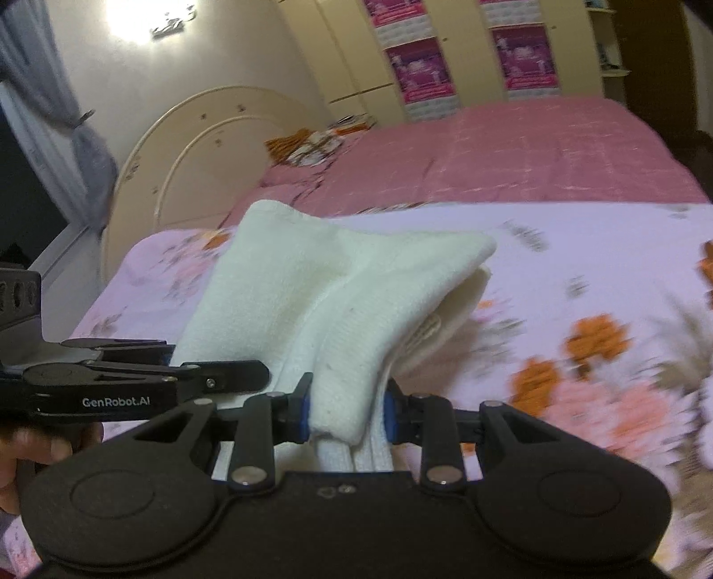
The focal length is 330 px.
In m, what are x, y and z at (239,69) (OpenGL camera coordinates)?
(-0.617, 1.318, -1.432)

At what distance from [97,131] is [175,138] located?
36.5 centimetres

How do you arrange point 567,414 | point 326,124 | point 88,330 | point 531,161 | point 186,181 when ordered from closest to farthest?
point 567,414 → point 88,330 → point 531,161 → point 186,181 → point 326,124

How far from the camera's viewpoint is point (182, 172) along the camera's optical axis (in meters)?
1.210

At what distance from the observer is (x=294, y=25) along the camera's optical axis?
1678mm

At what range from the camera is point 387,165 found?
128.9 cm

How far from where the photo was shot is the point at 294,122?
1801 mm

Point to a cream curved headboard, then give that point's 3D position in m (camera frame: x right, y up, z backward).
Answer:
(187, 152), at (-0.713, 0.677, -1.219)

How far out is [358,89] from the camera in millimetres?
1981

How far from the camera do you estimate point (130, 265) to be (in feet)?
2.105

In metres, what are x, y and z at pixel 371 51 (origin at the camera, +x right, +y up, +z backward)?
(0.137, 1.694, -1.731)

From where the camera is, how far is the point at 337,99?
6.814 ft

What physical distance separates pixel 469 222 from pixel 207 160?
1366 millimetres

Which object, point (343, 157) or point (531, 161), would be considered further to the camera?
point (343, 157)

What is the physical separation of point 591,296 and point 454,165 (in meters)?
0.890

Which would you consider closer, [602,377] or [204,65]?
[602,377]

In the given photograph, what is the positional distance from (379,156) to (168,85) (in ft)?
3.482

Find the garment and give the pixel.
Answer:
(357, 303)

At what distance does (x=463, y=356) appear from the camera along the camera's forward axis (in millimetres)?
250
